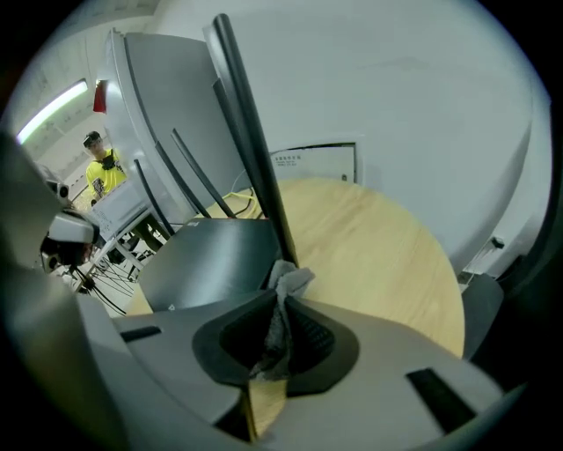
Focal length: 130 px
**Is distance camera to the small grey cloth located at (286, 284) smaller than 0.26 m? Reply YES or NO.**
YES

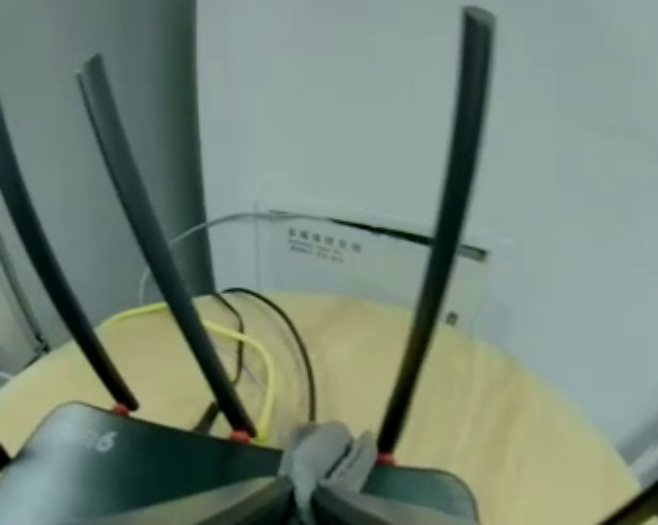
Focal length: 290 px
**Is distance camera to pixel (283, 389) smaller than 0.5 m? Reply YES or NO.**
YES

